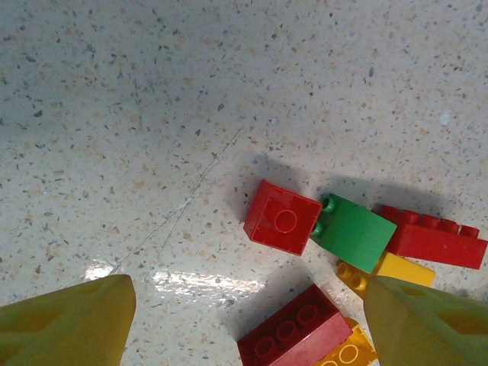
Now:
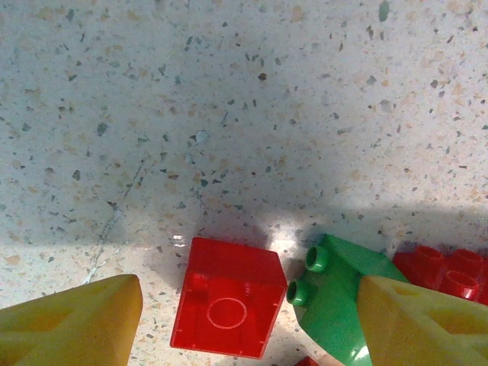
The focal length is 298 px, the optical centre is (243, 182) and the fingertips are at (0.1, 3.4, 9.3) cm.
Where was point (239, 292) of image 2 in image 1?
[294, 208]
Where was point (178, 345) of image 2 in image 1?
[255, 240]
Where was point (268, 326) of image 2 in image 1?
[308, 232]
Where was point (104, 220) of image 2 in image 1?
[206, 164]
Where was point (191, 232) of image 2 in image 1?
[257, 180]
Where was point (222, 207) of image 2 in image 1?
[278, 166]
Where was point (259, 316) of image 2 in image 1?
[303, 225]
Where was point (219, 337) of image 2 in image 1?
[279, 238]
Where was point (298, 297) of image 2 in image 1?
[317, 229]
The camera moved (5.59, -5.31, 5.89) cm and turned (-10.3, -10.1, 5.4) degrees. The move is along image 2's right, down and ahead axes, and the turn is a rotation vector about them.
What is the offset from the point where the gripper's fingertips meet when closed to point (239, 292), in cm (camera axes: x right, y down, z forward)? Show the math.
In image 1: (294, 208)
Lens distortion: small
Corrected for the turn = (294, 208) rotated by (10.3, 10.1, -5.4) degrees = (350, 146)
Disparity in y = 146 - 292 = -146 px
Pixels from centre = 146 - 182 = -36 px
Depth = (focal length × move down - pixels from centre × move ahead) / disparity = (298 × (-5.31) - (-36) × 5.89) / (-146) = (-1582.38 - (-212.04)) / (-146) = -1370.34 / (-146) = 9.4 cm
Right of the camera = (x - centre x) × depth / focal length = (239 - 243) × 9.4 / 298 = -0.1 cm
Down from the camera = (y - centre y) × depth / focal length = (292 - 182) × 9.4 / 298 = 3.5 cm
Offset = (right, down, depth) - fingertips = (-0.1, 3.5, 9.4) - (0.1, 3.4, 9.3) = (-0.2, 0.1, 0.1) cm
Is that point where the fingertips would close? yes
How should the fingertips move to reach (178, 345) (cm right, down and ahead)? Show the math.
In image 1: (255, 240)
Lens distortion: small
Corrected for the turn = (255, 240) rotated by (10.3, 10.1, -5.4) degrees = (311, 182)
Disparity in y = 182 - 345 = -163 px
Pixels from centre = 182 - 182 = 0 px
Depth = (focal length × move down - pixels from centre × move ahead) / disparity = (298 × (-5.31) - 0 × 5.89) / (-163) = (-1582.38 - 0) / (-163) = -1582.38 / (-163) = 9.7 cm
Right of the camera = (x - centre x) × depth / focal length = (178 - 243) × 9.7 / 298 = -2.1 cm
Down from the camera = (y - centre y) × depth / focal length = (345 - 182) × 9.7 / 298 = 5.3 cm
Offset = (right, down, depth) - fingertips = (-2.1, 5.3, 9.7) - (0.1, 3.4, 9.3) = (-2.2, 1.9, 0.4) cm
Is that point where the fingertips would close? no
